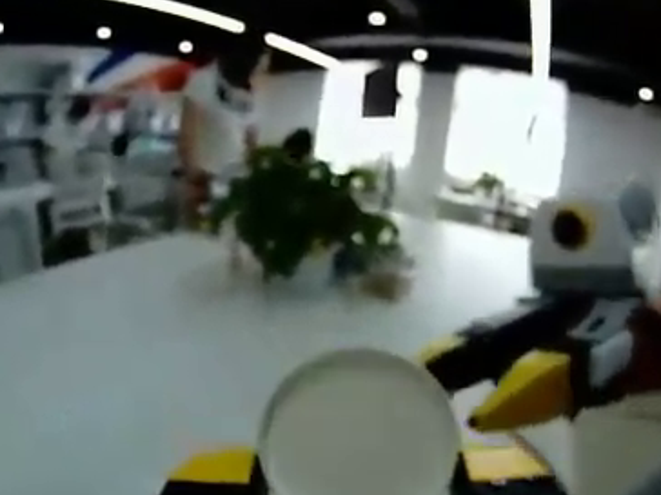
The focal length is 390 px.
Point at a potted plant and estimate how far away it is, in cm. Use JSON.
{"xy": [295, 209], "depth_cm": 71.1}
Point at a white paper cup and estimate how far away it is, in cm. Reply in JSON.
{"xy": [358, 430], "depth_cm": 10.2}
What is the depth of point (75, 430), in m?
0.358
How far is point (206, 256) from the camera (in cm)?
103.1
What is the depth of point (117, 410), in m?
0.412
